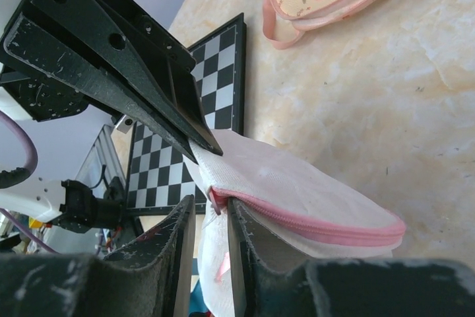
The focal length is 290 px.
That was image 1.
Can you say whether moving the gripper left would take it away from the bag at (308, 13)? Yep
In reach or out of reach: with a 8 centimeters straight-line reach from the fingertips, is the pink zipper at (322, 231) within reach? Yep
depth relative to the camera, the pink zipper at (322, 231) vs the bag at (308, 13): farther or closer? Closer
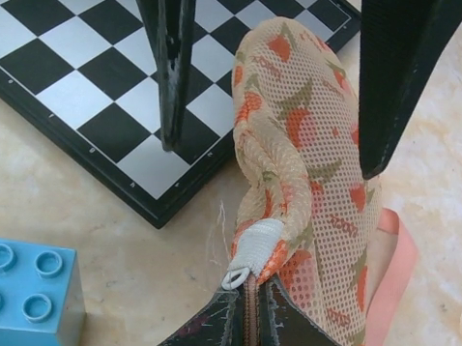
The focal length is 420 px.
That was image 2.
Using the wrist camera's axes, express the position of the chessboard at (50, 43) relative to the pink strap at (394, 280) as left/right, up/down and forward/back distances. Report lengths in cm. Left 25.8 centimeters; up 17.4 centimeters; back 4.5 centimeters
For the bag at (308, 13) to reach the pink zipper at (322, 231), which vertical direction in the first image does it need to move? Down
